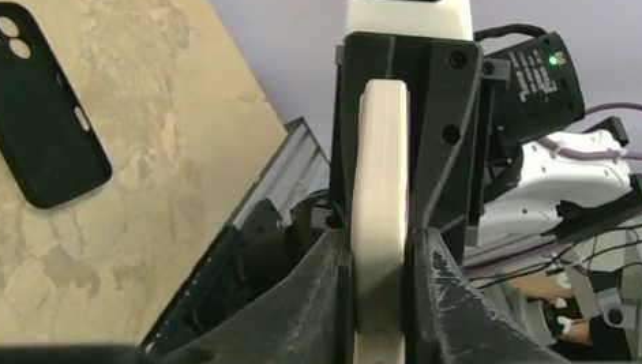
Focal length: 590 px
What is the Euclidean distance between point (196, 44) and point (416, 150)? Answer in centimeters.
50.7 centimeters.
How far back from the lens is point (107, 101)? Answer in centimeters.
53.2 centimeters.
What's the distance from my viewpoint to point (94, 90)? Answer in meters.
0.524 meters.
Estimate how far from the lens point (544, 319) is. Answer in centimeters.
140.6 centimeters.
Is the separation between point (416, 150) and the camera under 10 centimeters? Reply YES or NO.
NO.
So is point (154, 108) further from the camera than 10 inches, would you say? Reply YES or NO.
YES.
